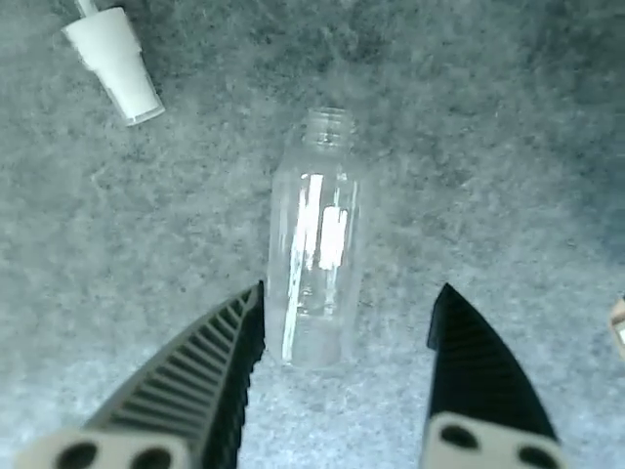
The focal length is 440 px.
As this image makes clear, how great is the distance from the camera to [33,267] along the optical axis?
225 mm

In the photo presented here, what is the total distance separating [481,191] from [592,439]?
168 mm

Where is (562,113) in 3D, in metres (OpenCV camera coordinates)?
(0.103, -0.047, 0.178)

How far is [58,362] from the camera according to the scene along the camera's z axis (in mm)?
248

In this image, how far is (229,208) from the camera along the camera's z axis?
0.21 m

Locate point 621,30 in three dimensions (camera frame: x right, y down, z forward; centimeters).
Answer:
(12.3, -7.7, 17.0)

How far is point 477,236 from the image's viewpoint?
0.20 m

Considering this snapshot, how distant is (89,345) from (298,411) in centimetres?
12.1

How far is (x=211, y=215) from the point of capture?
214mm

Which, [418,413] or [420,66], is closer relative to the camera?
[420,66]

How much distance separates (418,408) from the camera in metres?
0.24

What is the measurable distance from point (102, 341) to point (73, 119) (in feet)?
0.39

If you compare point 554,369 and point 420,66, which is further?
point 554,369

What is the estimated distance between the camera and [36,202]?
214 mm

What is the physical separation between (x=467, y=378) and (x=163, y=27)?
0.17 metres

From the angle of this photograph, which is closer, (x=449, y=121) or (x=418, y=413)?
(x=449, y=121)

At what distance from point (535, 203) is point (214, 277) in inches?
6.12

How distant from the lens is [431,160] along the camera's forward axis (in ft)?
0.60

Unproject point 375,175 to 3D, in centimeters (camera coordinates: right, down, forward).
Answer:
(3.1, -2.4, 18.9)

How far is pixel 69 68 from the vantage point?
190 mm

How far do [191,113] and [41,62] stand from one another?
6.6 centimetres
